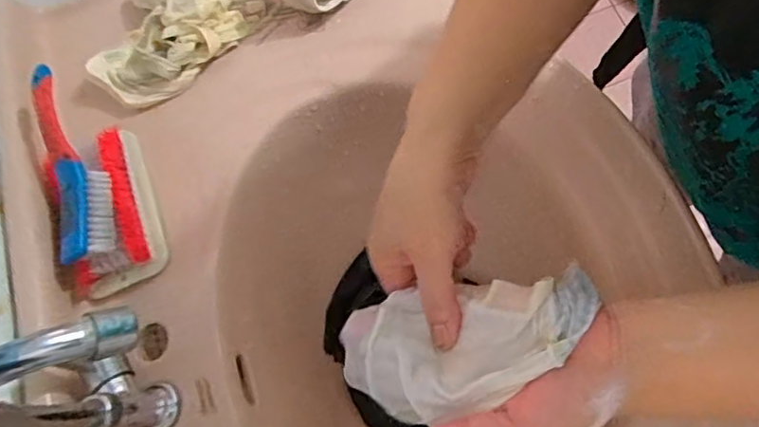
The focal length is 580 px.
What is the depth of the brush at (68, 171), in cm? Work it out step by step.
Opposite edges: (45, 64), (77, 265)
True span across the line of sight ~ 15.5 cm
Span in the image = sqrt((77 - 45)**2 + (265 - 64)**2) = 204 px
Depth = focal length * true span / span in the image = 580 * 15.5 / 204 = 44.1 cm
